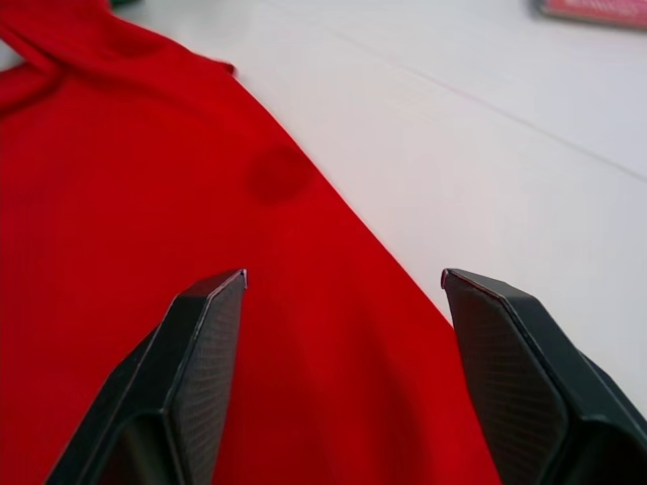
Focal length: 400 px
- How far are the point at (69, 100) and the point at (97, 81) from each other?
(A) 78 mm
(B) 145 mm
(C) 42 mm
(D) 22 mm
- D
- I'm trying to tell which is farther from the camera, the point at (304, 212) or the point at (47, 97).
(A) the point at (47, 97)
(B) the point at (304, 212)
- A
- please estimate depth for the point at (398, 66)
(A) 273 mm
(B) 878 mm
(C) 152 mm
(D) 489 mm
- A
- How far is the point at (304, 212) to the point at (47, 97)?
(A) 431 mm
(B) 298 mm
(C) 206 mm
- C
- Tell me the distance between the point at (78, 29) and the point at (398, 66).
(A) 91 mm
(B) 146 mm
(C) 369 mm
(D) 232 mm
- D
